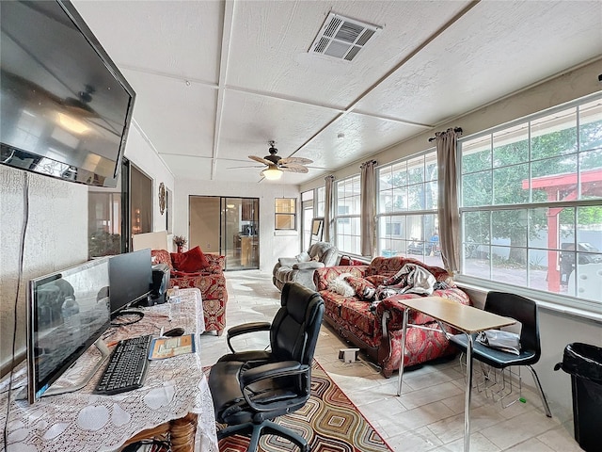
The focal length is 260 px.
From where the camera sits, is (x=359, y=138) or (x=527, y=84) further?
(x=359, y=138)

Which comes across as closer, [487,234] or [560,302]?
[560,302]

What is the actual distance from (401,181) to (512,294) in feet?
7.49

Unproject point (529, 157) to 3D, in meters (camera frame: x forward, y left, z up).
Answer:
(2.46, -2.15, 0.64)

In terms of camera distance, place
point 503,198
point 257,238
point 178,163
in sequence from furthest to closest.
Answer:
point 257,238 > point 178,163 > point 503,198

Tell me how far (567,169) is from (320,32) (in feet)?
7.55

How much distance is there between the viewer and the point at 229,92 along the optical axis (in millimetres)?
2365

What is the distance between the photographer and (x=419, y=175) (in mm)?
3717

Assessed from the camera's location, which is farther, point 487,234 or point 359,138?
point 359,138

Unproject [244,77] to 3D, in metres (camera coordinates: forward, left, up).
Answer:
(2.14, 0.47, 1.21)

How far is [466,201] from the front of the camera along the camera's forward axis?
3033 mm

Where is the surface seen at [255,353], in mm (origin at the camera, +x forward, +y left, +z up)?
(1823, 319, -891)

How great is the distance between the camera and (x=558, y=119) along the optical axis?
225 cm

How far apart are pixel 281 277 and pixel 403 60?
395cm

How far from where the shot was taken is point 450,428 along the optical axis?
1.79m

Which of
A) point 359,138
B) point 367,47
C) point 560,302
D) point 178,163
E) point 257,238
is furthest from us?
point 257,238

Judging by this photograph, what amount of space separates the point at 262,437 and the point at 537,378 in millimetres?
2166

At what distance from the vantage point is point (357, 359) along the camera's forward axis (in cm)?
274

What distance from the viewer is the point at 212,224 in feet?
24.8

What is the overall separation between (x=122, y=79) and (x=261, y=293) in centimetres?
440

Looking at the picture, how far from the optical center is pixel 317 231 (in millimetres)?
6641

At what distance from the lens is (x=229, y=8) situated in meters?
1.42

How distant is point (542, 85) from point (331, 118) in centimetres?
188
